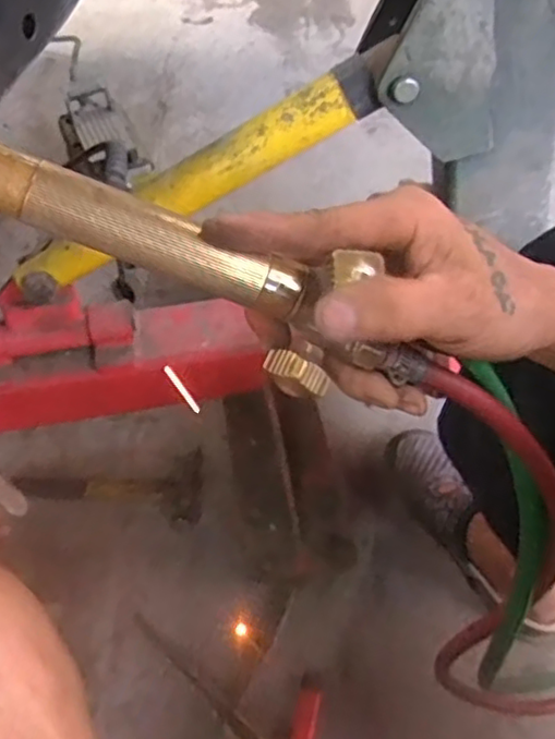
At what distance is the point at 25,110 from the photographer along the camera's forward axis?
139.1 centimetres

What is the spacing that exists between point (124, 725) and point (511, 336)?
689 mm

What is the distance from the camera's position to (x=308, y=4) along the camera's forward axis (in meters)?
1.811

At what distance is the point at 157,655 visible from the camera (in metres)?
0.821

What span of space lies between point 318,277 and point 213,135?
122.0 centimetres

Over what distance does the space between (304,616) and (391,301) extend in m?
0.633

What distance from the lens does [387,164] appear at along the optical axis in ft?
4.512

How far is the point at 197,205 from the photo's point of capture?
0.687 m

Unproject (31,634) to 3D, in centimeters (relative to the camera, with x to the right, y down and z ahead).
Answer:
(-8.8, 9.0, 25.4)

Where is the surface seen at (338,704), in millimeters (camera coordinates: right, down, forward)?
(56, 335, 791)

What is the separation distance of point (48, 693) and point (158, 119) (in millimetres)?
1378

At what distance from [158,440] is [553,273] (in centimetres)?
77.4

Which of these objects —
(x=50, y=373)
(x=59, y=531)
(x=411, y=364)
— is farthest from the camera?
(x=59, y=531)

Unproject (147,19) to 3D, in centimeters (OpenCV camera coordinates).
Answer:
(-35.5, -95.5, 169.0)

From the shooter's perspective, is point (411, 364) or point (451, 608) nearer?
point (411, 364)

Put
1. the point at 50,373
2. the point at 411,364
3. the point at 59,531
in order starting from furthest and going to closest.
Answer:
the point at 59,531 > the point at 50,373 > the point at 411,364

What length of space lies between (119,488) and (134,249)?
0.719 meters

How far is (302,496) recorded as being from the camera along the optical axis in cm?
81.1

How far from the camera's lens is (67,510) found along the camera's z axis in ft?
3.003

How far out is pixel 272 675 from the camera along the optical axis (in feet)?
2.607

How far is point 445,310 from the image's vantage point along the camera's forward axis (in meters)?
0.274
